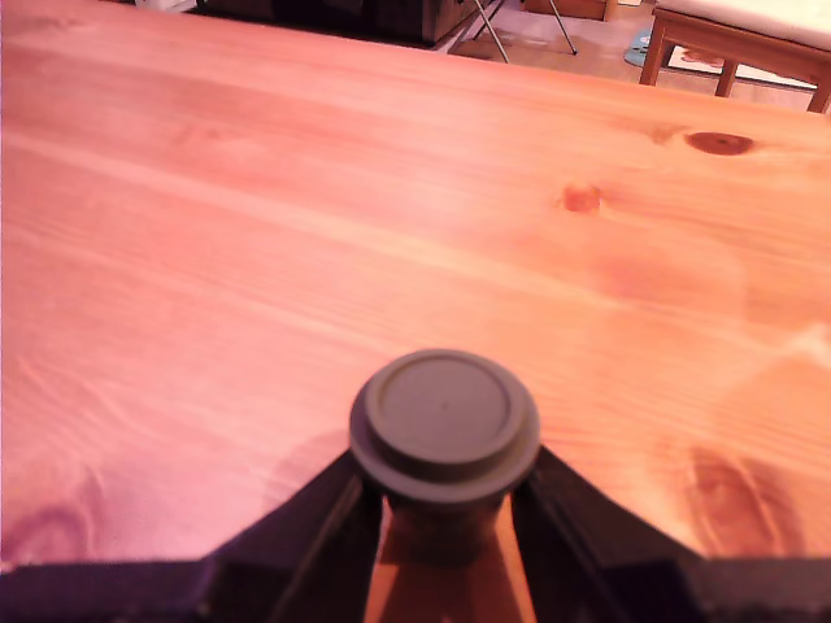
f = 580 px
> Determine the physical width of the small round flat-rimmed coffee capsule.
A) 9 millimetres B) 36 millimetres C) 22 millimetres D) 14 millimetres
B) 36 millimetres
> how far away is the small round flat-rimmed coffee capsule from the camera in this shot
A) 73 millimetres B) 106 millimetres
B) 106 millimetres
